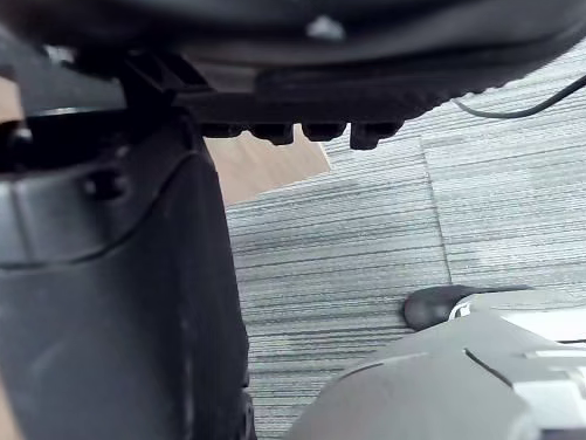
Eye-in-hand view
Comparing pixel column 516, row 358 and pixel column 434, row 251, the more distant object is pixel column 434, row 251.
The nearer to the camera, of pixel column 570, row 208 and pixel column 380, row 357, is pixel column 380, row 357.
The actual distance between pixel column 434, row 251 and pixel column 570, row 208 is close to 20.3 cm.
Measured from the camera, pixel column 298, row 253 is 67.8 cm away.
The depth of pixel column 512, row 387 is 6.5 cm.
